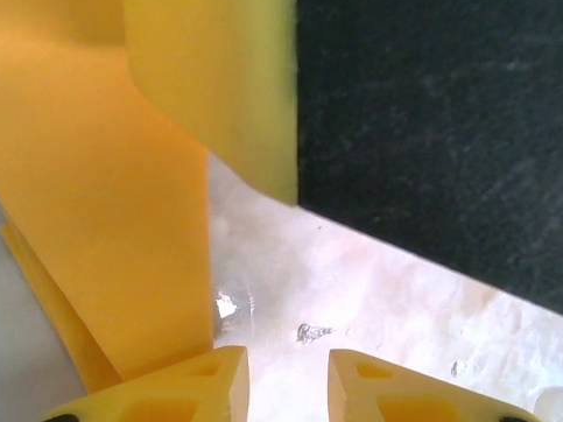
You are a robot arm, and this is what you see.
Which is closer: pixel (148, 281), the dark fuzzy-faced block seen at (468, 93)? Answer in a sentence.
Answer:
From the camera's viewpoint, the closer of pixel (148, 281) and the dark fuzzy-faced block seen at (468, 93) is the dark fuzzy-faced block seen at (468, 93).
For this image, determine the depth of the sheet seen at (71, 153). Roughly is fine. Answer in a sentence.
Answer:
Seen from the camera, the sheet seen at (71, 153) lies at a depth of 79 millimeters.
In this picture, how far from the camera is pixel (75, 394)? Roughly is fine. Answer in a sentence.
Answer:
From the viewpoint of this photo, pixel (75, 394) is 86 millimeters away.
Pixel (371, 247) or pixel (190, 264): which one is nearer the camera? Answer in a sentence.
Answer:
Of pixel (371, 247) and pixel (190, 264), nearest the camera position is pixel (190, 264).
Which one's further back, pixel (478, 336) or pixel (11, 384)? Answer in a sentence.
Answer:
Checking pixel (478, 336) against pixel (11, 384), the farther from the camera turns out to be pixel (478, 336).
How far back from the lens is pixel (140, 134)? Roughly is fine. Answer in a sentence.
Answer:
The camera sees pixel (140, 134) at a depth of 86 millimeters.
